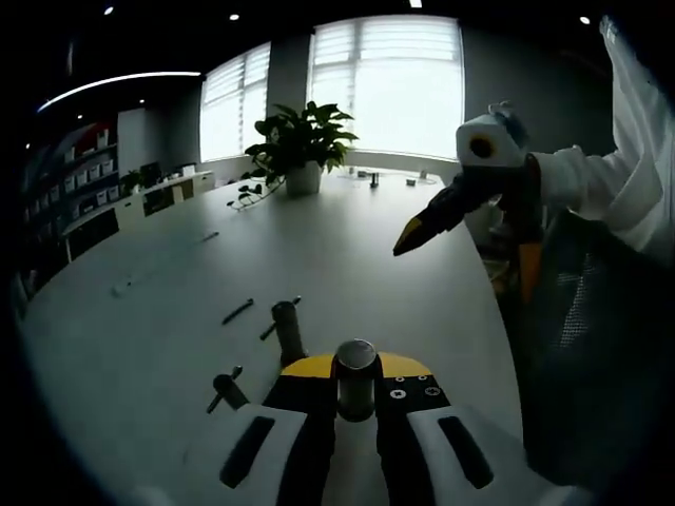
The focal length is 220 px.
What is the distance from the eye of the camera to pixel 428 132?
1.91m

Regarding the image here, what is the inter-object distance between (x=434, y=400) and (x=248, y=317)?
0.751 ft

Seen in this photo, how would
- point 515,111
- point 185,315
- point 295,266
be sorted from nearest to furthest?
1. point 515,111
2. point 185,315
3. point 295,266

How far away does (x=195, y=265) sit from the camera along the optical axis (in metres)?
0.33

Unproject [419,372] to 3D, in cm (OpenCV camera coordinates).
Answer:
(3.0, 5.1, 8.5)

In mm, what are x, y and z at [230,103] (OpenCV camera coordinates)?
(-1966, -2488, 2550)

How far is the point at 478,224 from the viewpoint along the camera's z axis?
2095 mm

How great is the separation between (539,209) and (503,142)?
7.2 cm

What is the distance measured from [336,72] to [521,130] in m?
2.68

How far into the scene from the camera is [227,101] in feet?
8.36

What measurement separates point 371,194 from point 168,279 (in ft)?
2.41

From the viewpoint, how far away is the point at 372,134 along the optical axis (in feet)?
6.97

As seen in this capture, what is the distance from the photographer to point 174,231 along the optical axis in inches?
19.00

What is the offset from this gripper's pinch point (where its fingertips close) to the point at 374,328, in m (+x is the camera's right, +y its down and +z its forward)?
(0.022, 0.019, 0.117)

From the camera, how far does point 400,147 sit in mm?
2089

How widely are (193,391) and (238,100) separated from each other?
383.7 centimetres

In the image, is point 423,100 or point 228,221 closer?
point 228,221

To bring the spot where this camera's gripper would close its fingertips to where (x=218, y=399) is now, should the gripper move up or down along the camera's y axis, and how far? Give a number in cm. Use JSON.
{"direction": "down", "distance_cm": 2.5}

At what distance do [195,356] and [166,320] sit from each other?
0.09 metres

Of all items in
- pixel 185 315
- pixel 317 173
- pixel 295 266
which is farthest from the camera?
pixel 317 173

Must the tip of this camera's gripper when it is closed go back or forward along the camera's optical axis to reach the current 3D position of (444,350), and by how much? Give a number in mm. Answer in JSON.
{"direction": "forward", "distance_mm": 86}

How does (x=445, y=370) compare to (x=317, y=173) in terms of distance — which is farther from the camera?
(x=317, y=173)

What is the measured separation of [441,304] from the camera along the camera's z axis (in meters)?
0.27

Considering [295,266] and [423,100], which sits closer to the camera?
[295,266]

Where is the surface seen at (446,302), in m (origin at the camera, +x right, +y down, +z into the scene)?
(0.127, 0.060, 0.273)

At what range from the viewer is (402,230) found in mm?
501

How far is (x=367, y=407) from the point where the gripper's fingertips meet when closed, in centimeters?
3.3
